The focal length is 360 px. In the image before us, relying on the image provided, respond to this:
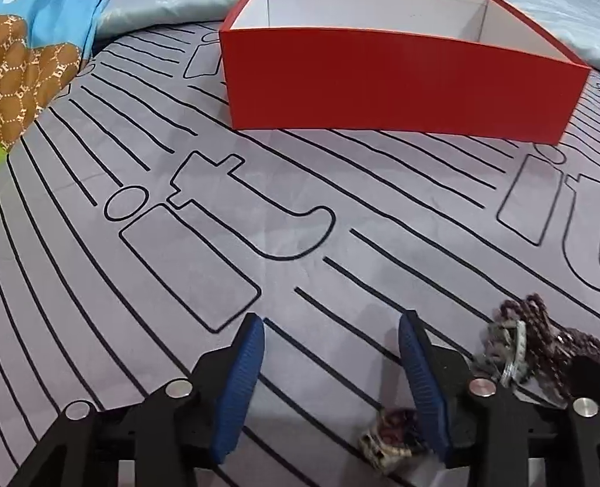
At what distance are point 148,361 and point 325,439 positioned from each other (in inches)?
2.86

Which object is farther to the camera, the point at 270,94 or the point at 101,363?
the point at 270,94

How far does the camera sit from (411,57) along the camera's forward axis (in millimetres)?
163

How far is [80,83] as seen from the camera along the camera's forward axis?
0.905 ft

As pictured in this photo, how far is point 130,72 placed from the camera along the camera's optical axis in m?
0.274

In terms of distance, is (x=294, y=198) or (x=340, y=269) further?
(x=294, y=198)

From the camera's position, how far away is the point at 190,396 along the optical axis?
7.6cm

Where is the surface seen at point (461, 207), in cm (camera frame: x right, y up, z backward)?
(8.1, 1.8, -16.7)

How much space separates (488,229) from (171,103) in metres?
0.222

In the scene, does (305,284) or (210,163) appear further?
(210,163)

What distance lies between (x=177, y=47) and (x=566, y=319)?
376 millimetres

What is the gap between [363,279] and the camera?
5.76 inches

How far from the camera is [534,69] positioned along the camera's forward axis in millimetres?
157

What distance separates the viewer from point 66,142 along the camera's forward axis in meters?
0.213

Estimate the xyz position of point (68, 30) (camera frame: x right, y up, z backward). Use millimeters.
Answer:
(-276, 239, -298)

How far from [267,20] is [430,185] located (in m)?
0.239

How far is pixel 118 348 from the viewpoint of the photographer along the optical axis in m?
0.129

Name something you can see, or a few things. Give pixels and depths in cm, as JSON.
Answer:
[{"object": "small blurry trinket", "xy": [390, 438], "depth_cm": 10.1}]
